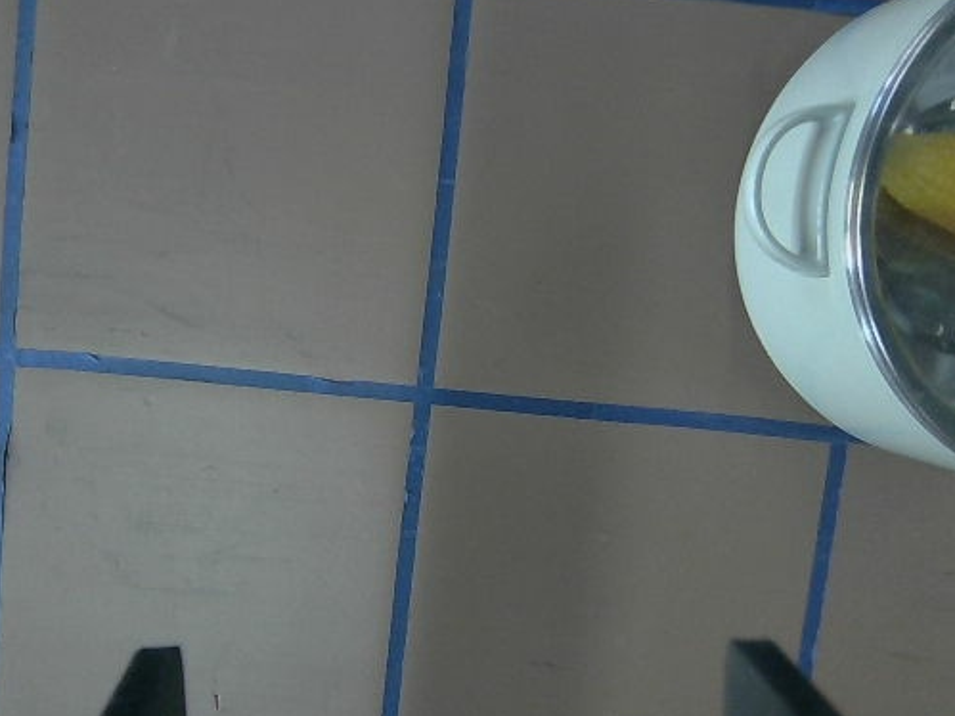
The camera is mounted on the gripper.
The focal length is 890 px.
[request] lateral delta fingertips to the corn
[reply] Lining my fingers up with the corn takes a sideways move of 24.6 cm to the right.
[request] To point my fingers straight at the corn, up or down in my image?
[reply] In my own camera frame, to point at the corn I have to go up.
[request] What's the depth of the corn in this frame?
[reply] From where the picture was taken, the corn is about 40.9 cm away.
